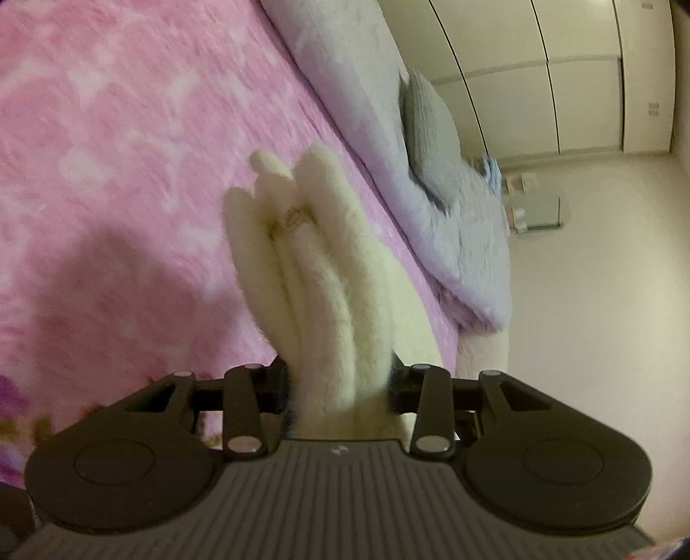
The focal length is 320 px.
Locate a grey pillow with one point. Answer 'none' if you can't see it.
<431, 116>
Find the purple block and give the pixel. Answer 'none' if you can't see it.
none
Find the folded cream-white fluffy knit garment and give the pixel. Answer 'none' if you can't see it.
<327, 275>
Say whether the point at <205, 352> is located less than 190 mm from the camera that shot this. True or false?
False.
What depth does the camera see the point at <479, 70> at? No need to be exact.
Approx. 1594 mm.
